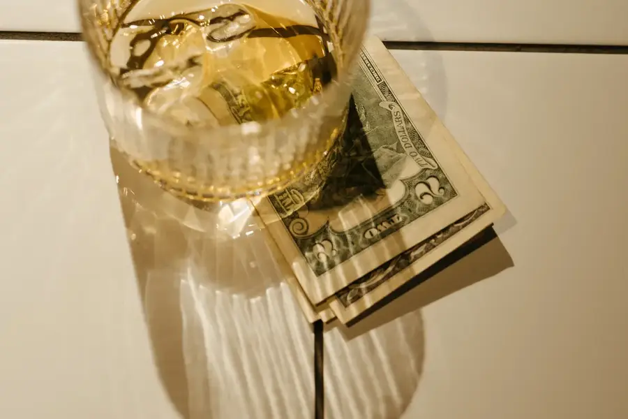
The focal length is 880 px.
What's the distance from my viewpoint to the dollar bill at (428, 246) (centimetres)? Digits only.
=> 28.6
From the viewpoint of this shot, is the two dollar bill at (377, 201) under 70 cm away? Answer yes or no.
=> yes
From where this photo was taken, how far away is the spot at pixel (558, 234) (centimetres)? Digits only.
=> 29.3
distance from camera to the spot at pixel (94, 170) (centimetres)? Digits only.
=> 29.3
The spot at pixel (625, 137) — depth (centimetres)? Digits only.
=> 30.8
